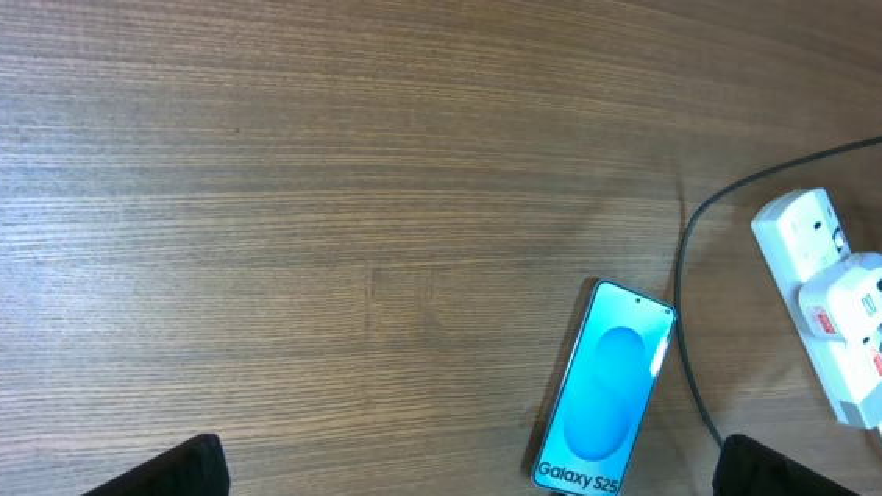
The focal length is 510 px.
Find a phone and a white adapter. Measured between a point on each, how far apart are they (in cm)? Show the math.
Phone: pixel (626, 326), depth ≈ 35.1 cm
White adapter: pixel (845, 304), depth ≈ 35.8 cm
Offset in the image plane ≈ 16.0 cm
Depth offset = 35.8 - 35.1 = 0.7 cm
Total distance = √(offset in the image plane² + depth offset²) = √(16.0² + 0.7²) = 16.0 cm
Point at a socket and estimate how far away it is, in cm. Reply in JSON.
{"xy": [796, 225], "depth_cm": 37.5}
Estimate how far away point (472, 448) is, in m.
0.328
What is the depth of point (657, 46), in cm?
36.3
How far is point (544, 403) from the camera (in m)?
0.344
